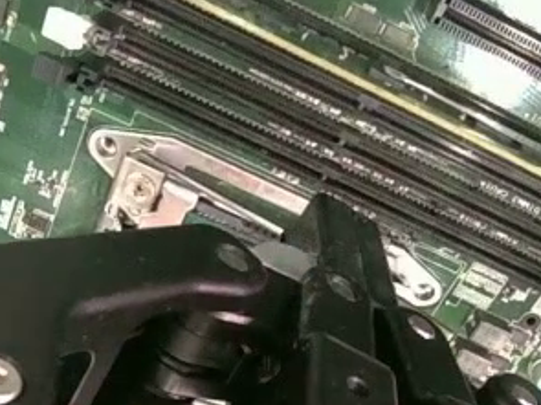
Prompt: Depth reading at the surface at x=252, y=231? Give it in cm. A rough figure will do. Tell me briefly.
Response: Approximately 20 cm.

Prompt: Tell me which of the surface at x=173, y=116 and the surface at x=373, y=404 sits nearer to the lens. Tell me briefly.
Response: The surface at x=373, y=404, it seems.

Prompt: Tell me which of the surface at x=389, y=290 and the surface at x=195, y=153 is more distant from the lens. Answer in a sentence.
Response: That would be the surface at x=195, y=153.

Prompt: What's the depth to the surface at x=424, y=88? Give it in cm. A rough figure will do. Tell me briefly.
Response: 18 cm, roughly.

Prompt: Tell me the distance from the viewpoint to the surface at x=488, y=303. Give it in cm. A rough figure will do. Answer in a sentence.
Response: The depth is 20 cm.

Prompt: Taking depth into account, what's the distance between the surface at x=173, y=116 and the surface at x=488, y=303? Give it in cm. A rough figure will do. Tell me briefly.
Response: About 10 cm.

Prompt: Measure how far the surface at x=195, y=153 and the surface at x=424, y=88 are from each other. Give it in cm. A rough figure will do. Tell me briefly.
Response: Approximately 6 cm.

